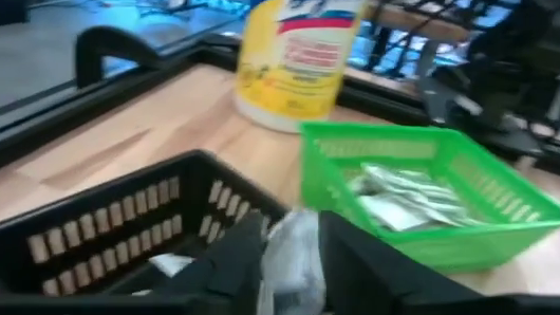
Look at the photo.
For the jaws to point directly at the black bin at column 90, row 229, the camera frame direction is down.
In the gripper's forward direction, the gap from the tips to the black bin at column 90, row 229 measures 4.3 cm.
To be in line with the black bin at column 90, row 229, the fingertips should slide 9.0 cm to the left.
